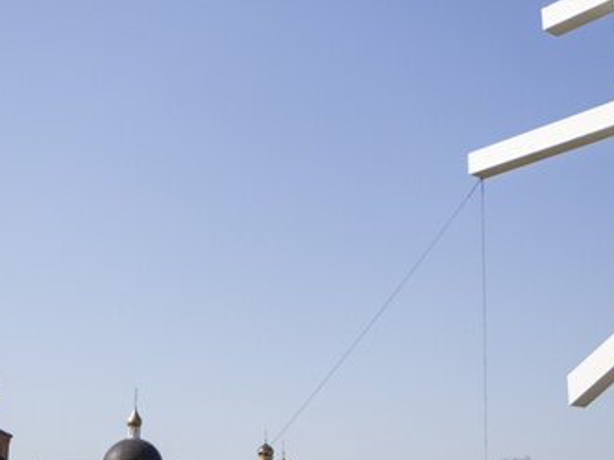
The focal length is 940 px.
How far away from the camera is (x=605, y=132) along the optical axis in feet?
46.5

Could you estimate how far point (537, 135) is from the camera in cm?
1482

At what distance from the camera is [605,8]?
580 inches

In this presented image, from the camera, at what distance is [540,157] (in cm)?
1488

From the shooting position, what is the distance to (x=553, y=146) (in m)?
14.7
